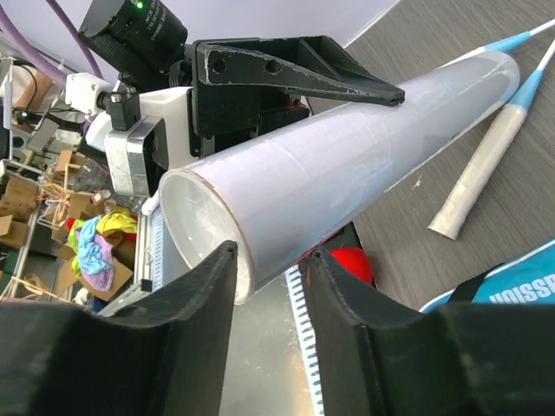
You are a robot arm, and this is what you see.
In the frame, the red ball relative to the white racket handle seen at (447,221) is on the left.
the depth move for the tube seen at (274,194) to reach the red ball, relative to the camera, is farther
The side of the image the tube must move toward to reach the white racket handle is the right.
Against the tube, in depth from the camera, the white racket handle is farther.
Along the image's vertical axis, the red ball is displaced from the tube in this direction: down.
